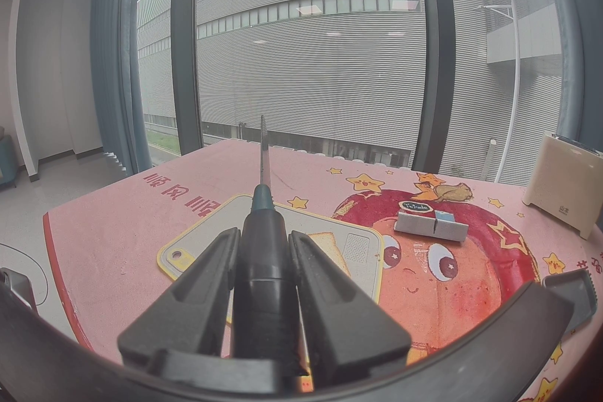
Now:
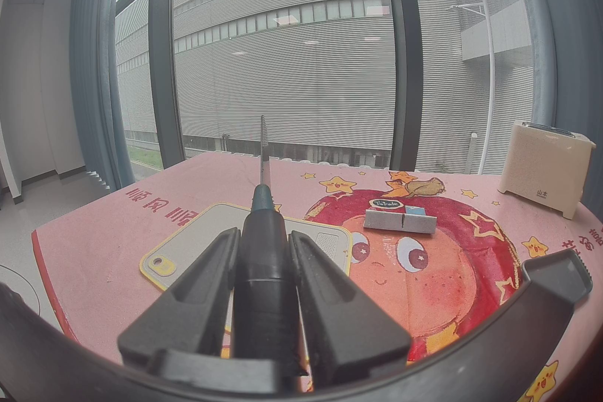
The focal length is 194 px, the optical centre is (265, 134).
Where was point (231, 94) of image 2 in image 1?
[253, 82]
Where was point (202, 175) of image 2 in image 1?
[224, 163]
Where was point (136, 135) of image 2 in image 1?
[154, 119]
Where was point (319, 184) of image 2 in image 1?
[346, 180]
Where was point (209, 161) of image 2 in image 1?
[229, 150]
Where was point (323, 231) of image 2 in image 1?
[353, 232]
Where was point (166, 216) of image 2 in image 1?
[186, 205]
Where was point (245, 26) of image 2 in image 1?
[267, 14]
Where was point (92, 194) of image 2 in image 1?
[109, 176]
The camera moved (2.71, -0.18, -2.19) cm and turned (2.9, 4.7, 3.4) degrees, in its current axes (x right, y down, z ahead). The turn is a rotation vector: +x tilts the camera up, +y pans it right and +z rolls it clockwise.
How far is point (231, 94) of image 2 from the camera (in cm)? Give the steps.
In image 1: (253, 82)
Lens distortion: small
With the camera's turn undone = (253, 82) rotated by (-2.9, -4.7, -3.4) degrees = (234, 93)
Disparity in x = 234 - 231 = 3 px, too small to triangulate
Depth by eye ≈ 113.1 cm
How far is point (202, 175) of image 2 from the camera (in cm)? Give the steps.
In image 1: (224, 163)
Lens distortion: small
With the camera's turn undone = (224, 163) rotated by (-2.9, -4.7, -3.4) degrees = (209, 177)
Disparity in x = 209 - 202 = 7 px, too small to triangulate
Depth by eye ≈ 51.3 cm
